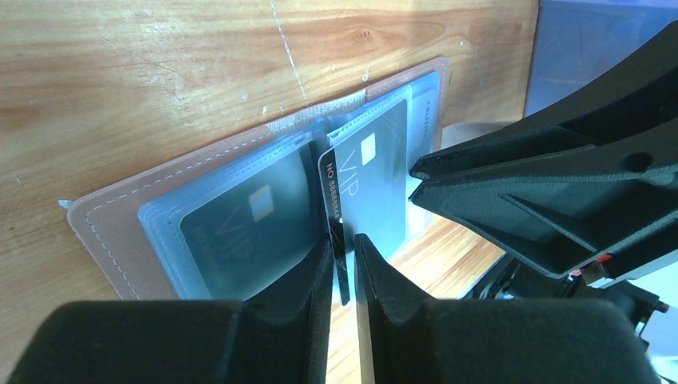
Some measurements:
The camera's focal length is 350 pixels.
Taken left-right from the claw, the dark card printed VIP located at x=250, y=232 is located 3.0 centimeters to the left.
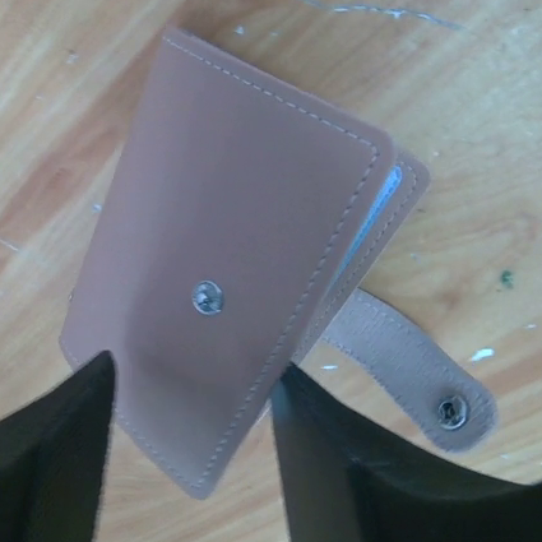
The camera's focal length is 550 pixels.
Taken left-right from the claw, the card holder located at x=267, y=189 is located 1.6 centimeters to the right.
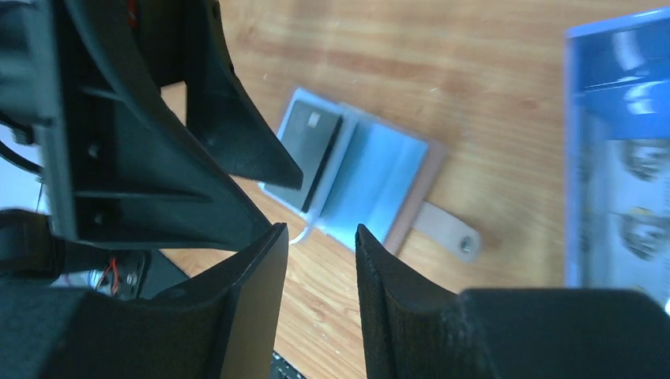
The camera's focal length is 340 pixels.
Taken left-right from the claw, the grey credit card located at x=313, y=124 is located 1.0 centimeters to the left.
